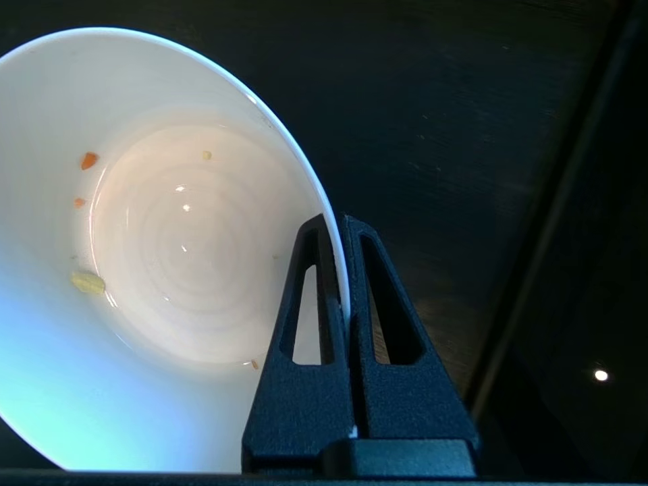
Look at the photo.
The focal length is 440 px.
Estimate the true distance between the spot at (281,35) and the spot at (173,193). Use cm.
9.1 centimetres
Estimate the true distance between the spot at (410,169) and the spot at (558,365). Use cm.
11.0 centimetres
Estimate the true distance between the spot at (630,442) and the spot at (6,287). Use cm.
25.7 centimetres
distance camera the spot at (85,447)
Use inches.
5.1 inches
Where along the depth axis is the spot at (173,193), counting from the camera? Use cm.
15.7 centimetres
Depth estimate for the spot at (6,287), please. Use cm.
13.6 centimetres
